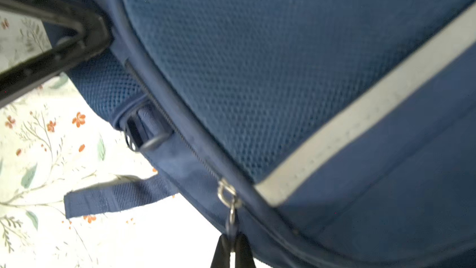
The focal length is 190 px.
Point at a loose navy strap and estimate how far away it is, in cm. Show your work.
Position in the image: (113, 196)
Edges: (118, 184), (122, 209)
Size in pixels = sqrt((122 - 118)**2 + (209 - 184)**2) = 25 px
True size ~ 2.4 cm
Depth = focal length * true size / size in pixels = 190 * 2.4 / 25 = 18.2 cm
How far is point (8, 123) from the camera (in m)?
0.22
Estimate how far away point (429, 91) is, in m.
0.06
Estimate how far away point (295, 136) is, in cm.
6.8
